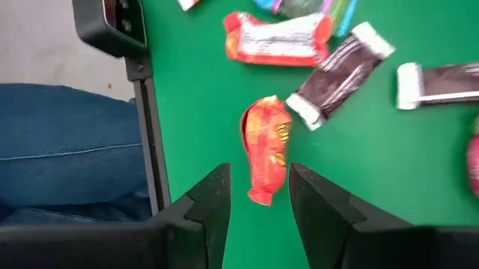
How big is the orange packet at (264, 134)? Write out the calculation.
True span ≈ 7.6 cm
Edges: (258, 203), (268, 96)
Span in the image = √((268 − 258)² + (203 − 96)²) = 107 px
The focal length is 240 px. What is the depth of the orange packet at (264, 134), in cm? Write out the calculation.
Distance = focal length × true span / span in the image = 240 × 7.6 / 107 = 17.0 cm
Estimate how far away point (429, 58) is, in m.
0.169
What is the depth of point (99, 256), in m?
0.036
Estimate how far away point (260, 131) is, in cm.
17.3
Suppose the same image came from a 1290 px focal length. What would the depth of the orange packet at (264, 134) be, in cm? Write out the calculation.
Distance = focal length × true span / span in the image = 1290 × 7.6 / 107 = 91.6 cm
